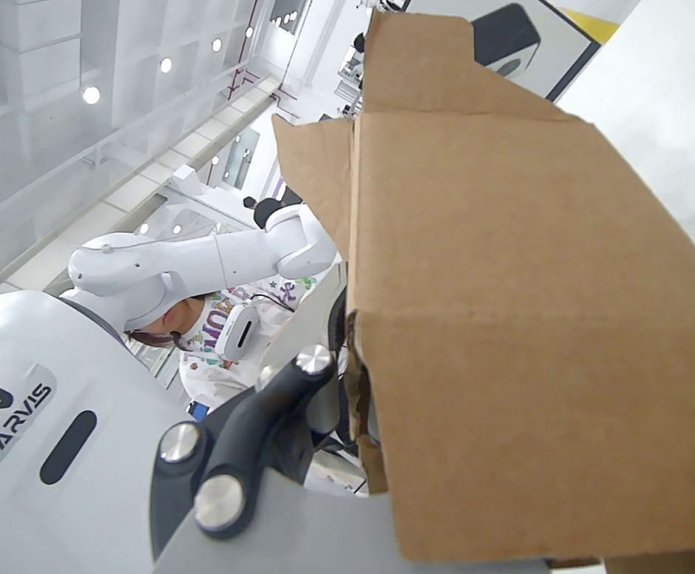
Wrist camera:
As far as I can tell, the surface at column 556, row 186 is 0.09 metres from the camera.
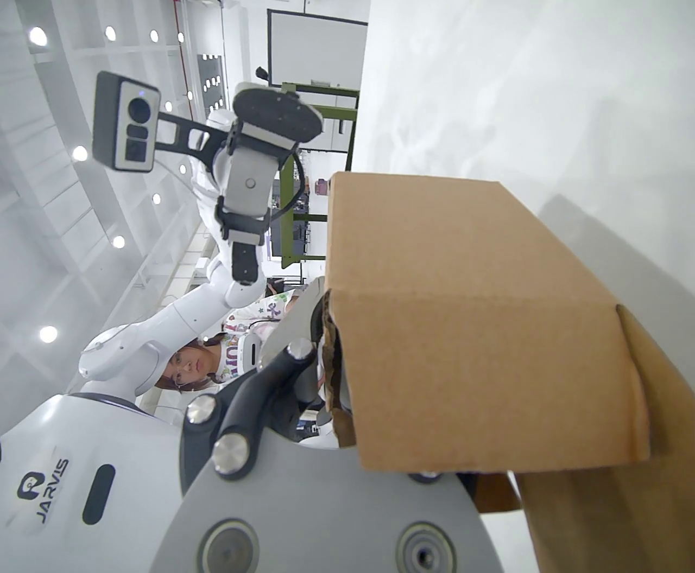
As far as I can tell, the surface at column 520, row 532 is 0.15 metres from the camera.
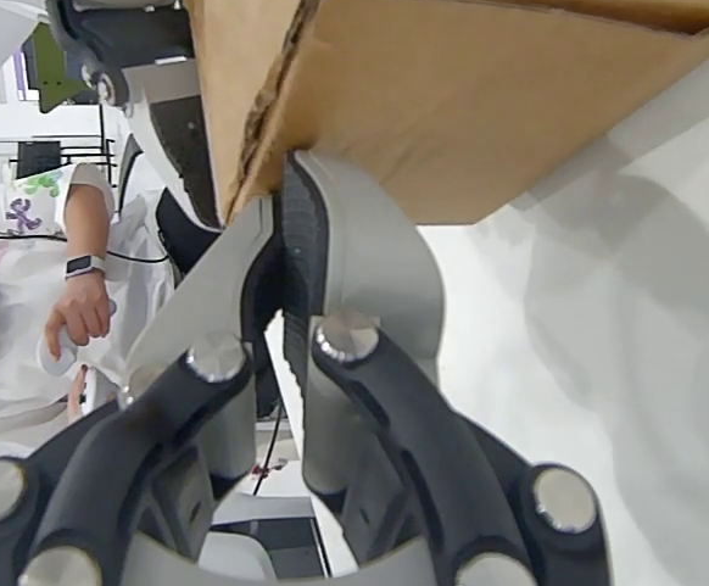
As far as I can tell, the surface at column 570, row 285 is 0.15 metres from the camera.
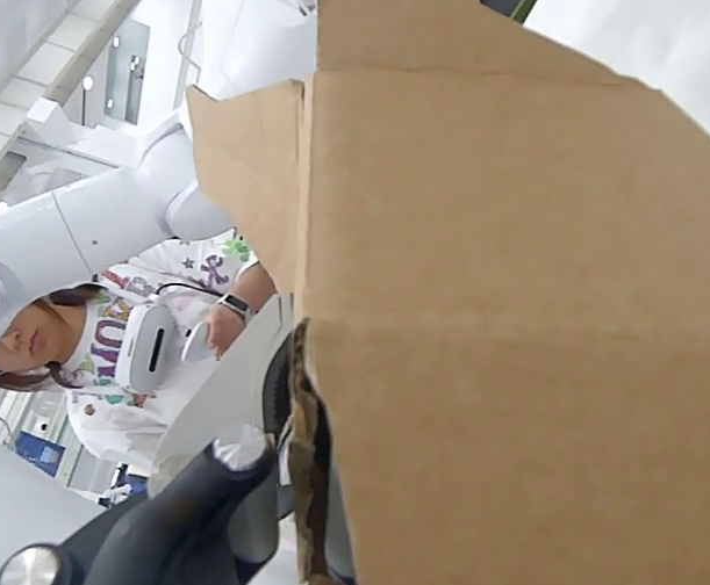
As far as I can tell, the surface at column 43, row 251 is 0.48 metres from the camera.
